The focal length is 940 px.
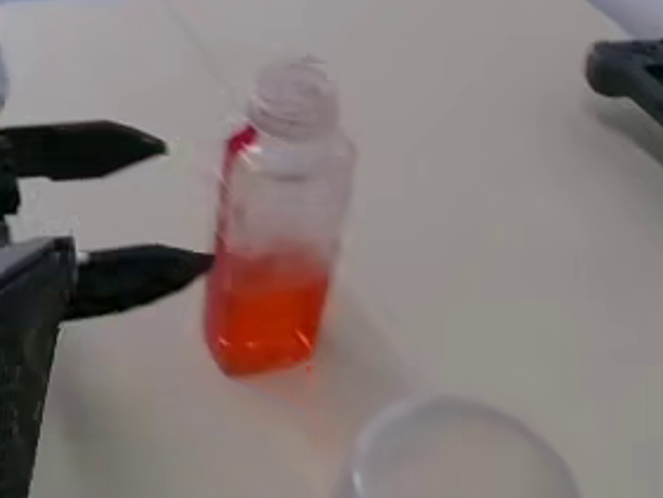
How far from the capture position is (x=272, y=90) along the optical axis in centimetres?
35.7

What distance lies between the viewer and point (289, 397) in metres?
0.46

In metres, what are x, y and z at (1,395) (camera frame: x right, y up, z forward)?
(-0.028, -0.013, 0.080)

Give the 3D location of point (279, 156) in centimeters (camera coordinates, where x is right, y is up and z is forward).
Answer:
(-2.1, 3.7, 37.2)

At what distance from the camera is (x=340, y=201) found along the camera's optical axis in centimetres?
41.8

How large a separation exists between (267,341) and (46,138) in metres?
0.15

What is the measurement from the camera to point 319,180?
39.3 cm

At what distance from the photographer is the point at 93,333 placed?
0.47m

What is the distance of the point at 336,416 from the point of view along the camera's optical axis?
1.487ft

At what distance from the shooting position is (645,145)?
0.69 m

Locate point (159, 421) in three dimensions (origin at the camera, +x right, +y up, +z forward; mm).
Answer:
(-79, -79, 432)

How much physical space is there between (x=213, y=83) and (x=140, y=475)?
0.34 meters

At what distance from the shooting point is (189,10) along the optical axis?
74.5 centimetres

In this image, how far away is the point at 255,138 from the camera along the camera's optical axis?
369 millimetres
